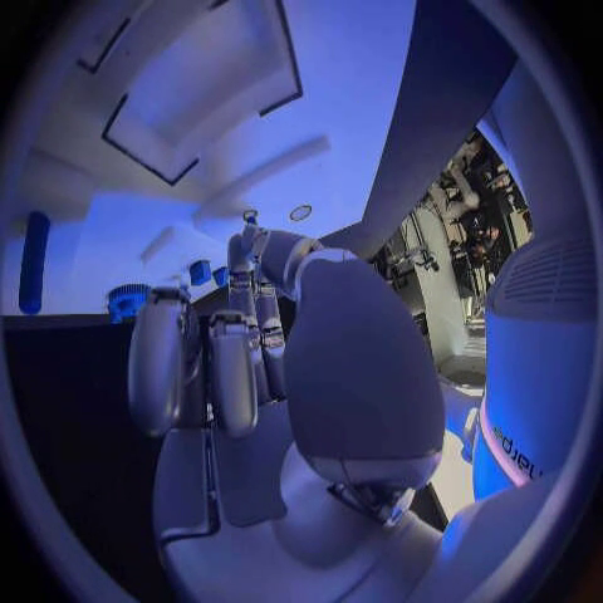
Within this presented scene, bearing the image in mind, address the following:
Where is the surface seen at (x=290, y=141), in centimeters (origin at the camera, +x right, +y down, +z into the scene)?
(-0.4, -7.7, 8.5)

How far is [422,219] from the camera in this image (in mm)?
1985

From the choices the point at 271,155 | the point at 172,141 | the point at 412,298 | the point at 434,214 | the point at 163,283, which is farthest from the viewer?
the point at 434,214

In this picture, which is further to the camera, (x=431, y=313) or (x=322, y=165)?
(x=431, y=313)

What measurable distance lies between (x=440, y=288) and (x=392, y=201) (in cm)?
285.5

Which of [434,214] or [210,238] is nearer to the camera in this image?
[210,238]

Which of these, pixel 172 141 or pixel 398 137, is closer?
pixel 172 141

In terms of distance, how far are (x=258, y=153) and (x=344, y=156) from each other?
66 millimetres

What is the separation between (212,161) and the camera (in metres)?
0.077

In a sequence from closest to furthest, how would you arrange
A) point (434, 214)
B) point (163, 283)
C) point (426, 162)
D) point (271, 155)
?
point (271, 155) → point (426, 162) → point (163, 283) → point (434, 214)

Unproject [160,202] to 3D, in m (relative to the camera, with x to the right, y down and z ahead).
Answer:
(-0.090, -0.052, 0.082)

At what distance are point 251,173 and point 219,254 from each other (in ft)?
0.313

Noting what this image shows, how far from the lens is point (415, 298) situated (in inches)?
55.25

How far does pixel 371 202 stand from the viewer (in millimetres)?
199

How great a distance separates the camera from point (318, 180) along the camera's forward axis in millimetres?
123

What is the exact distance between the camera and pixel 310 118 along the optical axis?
0.074 m

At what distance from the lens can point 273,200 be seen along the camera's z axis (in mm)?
125

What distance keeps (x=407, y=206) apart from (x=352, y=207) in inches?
5.43

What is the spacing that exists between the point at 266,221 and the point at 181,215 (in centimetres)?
7.5

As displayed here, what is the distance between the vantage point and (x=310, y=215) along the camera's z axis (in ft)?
0.563

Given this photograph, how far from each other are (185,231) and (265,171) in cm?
7.8

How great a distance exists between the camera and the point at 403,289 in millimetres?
1416

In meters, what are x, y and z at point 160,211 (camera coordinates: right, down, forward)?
(-0.095, -0.050, 0.088)
